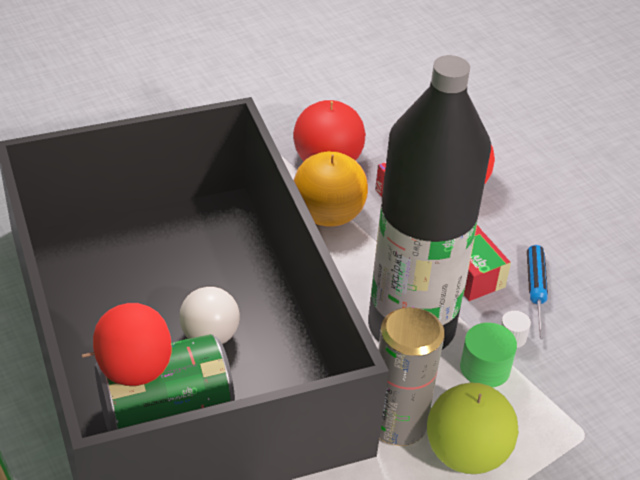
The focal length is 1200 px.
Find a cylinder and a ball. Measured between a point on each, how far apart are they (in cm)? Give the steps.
Cylinder: at (488, 354), depth: about 111.5 cm
Ball: at (209, 314), depth: about 111.2 cm
Difference across the image: about 26.1 cm
Depth difference = 111.5 - 111.2 = 0.3 cm
Straight-line distance = sqrt(difference across the image^2 + depth difference^2) = sqrt(26.1^2 + 0.3^2) = 26.1 cm
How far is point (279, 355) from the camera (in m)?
1.147
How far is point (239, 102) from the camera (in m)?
1.233
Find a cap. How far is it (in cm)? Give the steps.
Location: (517, 325)
Edges: (509, 312), (526, 337)
Apparent size = sqrt((526 - 509)^2 + (337 - 312)^2) = 30 px
True size: about 3.0 cm
Depth = focal length * true size / apparent size = 1200 * 3.0 / 30 = 120.0 cm
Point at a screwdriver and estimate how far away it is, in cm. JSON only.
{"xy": [537, 279], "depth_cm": 121.5}
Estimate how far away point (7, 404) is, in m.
1.094
